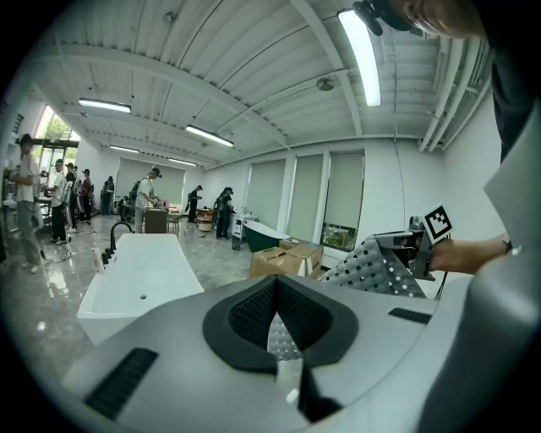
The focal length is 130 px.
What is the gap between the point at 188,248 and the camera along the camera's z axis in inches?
95.26

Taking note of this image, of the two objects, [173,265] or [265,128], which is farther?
[265,128]

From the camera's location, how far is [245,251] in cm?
287.1

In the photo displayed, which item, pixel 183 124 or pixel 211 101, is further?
pixel 183 124

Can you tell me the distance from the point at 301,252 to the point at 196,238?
9.437 ft

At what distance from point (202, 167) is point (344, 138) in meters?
5.079

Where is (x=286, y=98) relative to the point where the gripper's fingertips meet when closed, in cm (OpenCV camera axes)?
(21.1, -194.3, 154.8)

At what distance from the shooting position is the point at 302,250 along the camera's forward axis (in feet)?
4.955

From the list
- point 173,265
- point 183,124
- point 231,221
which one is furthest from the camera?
point 231,221

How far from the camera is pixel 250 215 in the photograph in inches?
143.19

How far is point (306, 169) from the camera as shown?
9.747 feet

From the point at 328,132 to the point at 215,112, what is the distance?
237.8cm

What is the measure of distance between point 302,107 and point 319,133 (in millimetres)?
849

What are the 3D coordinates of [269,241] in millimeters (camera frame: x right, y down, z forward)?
(-70, 555, 2493)

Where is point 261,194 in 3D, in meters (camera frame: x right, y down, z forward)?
(-0.329, -0.581, 3.731)

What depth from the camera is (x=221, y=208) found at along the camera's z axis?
3.354 m

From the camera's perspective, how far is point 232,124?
8.092 ft

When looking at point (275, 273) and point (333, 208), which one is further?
point (333, 208)

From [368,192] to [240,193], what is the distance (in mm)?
3578

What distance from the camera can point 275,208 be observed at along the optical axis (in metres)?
3.405

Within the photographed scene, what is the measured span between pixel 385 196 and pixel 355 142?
126.8 cm

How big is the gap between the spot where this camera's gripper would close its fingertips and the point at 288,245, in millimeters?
2113

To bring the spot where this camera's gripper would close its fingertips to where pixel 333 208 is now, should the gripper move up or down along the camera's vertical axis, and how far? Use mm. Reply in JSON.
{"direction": "up", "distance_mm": 164}

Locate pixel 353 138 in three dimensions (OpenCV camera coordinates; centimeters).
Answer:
(165.1, -153.9, 211.4)

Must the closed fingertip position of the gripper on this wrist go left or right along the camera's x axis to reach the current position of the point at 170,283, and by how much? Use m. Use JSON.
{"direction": "left", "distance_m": 0.685}

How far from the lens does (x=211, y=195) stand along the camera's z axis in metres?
5.092

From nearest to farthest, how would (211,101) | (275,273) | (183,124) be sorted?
(275,273)
(211,101)
(183,124)
